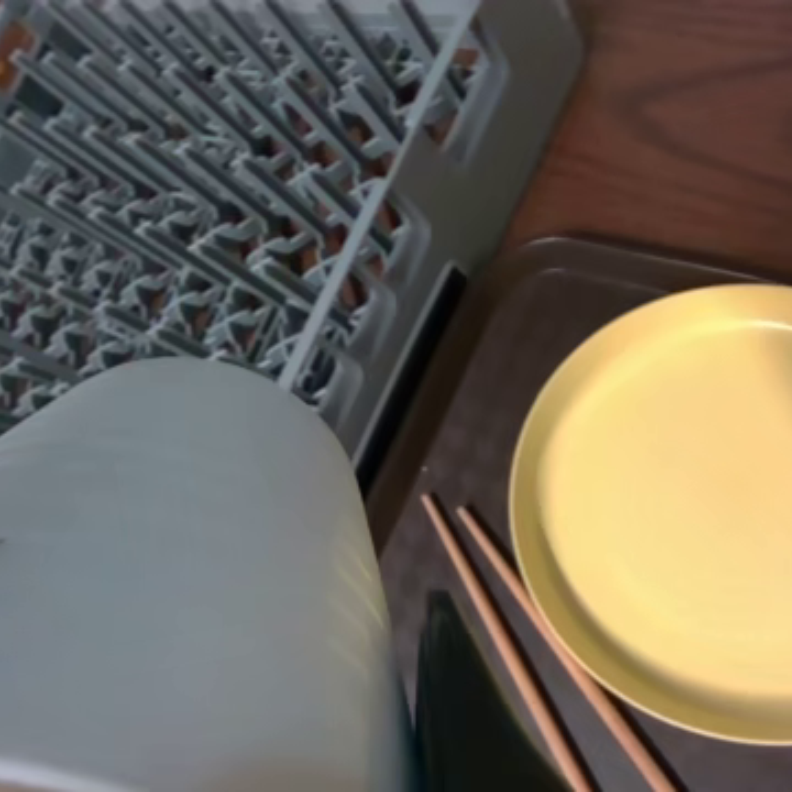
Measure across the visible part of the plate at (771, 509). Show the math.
Physical size ≈ 18.1 cm
Edges: (767, 287), (767, 742)
Apparent size = 742 - 287 = 455 px
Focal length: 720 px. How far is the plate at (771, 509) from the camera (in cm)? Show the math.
Depth = focal length * physical size / apparent size = 720 * 18.1 / 455 = 28.6 cm
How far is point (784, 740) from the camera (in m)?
0.255
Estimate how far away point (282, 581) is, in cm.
7.5
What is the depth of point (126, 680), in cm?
5.6
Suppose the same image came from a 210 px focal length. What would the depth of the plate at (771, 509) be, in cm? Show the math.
Depth = focal length * physical size / apparent size = 210 * 18.1 / 455 = 8.4 cm
